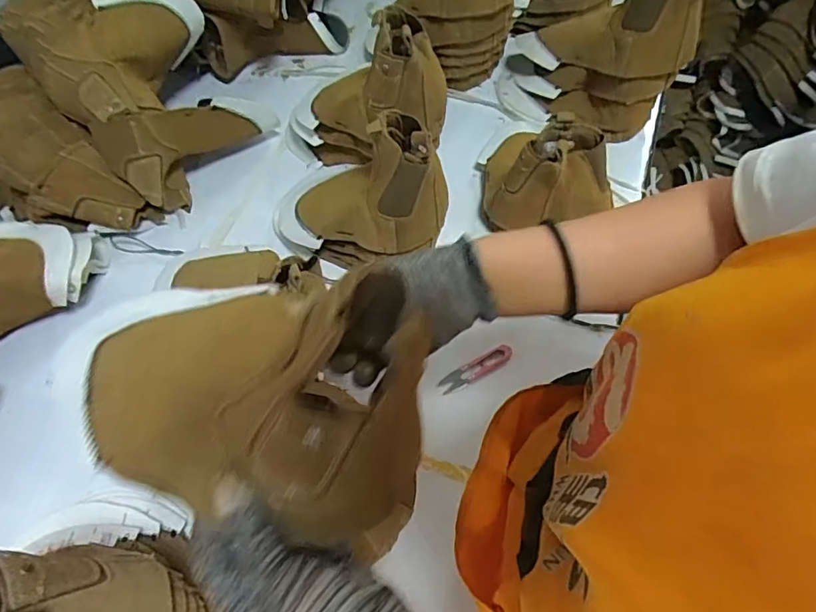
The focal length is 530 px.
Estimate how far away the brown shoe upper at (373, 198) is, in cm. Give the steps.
Opposite edges: (291, 242), (424, 127)
Physical size ≈ 22.7 cm
Size in the image = √((424 − 291)² + (242 − 127)²) = 176 px
Distance = focal length × physical size / size in the image = 530 × 22.7 / 176 = 68.4 cm
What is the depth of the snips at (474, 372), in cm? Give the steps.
Opposite edges: (438, 387), (511, 348)
Physical size ≈ 10.4 cm
Size in the image = √((511 − 438)² + (387 − 348)²) = 83 px
Distance = focal length × physical size / size in the image = 530 × 10.4 / 83 = 66.4 cm
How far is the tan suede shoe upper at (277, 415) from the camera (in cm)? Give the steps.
Opposite edges: (88, 417), (420, 417)
Physical size ≈ 19.3 cm
Size in the image = 420 − 88 = 332 px
Distance = focal length × physical size / size in the image = 530 × 19.3 / 332 = 30.8 cm
